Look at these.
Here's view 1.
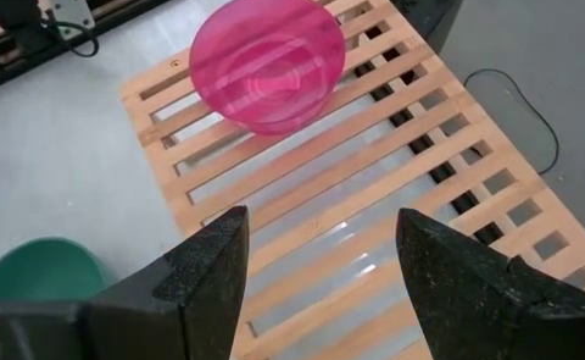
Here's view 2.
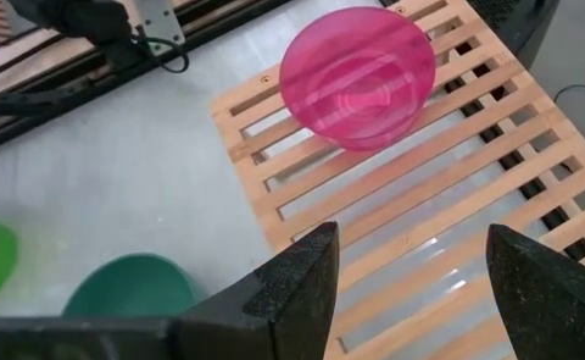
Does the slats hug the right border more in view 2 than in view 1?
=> yes
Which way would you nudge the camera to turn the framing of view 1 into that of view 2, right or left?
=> left
